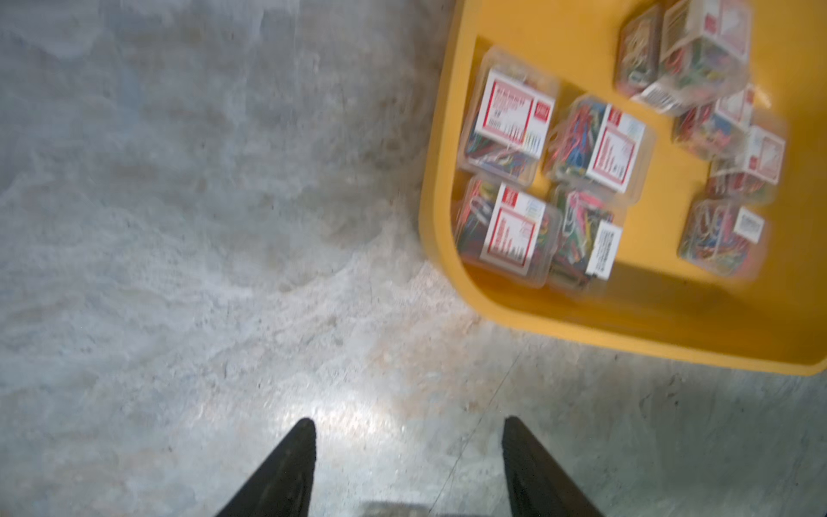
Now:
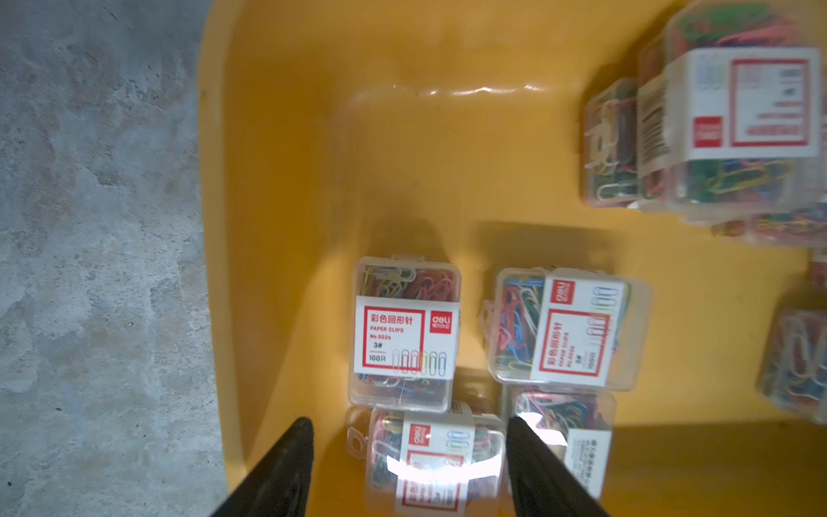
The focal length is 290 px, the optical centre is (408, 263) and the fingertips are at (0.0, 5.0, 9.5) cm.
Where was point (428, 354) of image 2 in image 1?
[529, 133]
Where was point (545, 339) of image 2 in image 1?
[599, 147]
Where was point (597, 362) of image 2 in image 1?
[624, 174]
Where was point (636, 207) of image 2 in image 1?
[646, 93]
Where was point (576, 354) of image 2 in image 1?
[614, 163]
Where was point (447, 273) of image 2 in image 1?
[547, 83]
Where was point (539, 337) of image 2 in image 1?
[596, 146]
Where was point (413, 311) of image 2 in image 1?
[526, 95]
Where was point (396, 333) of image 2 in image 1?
[512, 108]
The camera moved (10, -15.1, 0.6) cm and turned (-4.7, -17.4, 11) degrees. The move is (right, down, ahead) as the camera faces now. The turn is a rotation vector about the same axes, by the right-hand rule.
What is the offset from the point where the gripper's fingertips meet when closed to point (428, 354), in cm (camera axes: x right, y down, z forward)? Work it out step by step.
Same point in image 1: (529, 133)
Lens distortion: small
Without the rotation = (529, 133) rotated by (4.7, 17.4, -11) degrees = (622, 38)
Disparity in y = 38 - 354 = -316 px
Pixels from centre = 38 - 263 = -225 px
Depth = (focal length * move down - pixels from centre * move ahead) / disparity = (290 * (-15.1) - (-225) * 0.6) / (-316) = (-4379 - (-135)) / (-316) = -4244 / (-316) = 13.4 cm
Right of the camera: about 0.9 cm
Down from the camera: about 3.9 cm
Offset = (right, down, depth) - fingertips = (0.9, 3.9, 13.4) - (0.0, 5.0, 9.5) = (0.9, -1.1, 3.9) cm
Between the fingers? no
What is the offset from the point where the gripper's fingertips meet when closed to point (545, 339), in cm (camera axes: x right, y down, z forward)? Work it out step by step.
Same point in image 1: (599, 147)
Lens distortion: small
Without the rotation = (599, 147) rotated by (4.7, 17.4, -11) degrees = (736, 18)
Disparity in y = 18 - 339 = -321 px
Pixels from centre = 18 - 263 = -245 px
Depth = (focal length * move down - pixels from centre * move ahead) / disparity = (290 * (-15.1) - (-245) * 0.6) / (-321) = (-4379 - (-147)) / (-321) = -4232 / (-321) = 13.2 cm
Right of the camera: about 6.2 cm
Down from the camera: about 3.2 cm
Offset = (right, down, depth) - fingertips = (6.2, 3.2, 13.2) - (0.0, 5.0, 9.5) = (6.2, -1.8, 3.7) cm
Between the fingers? no
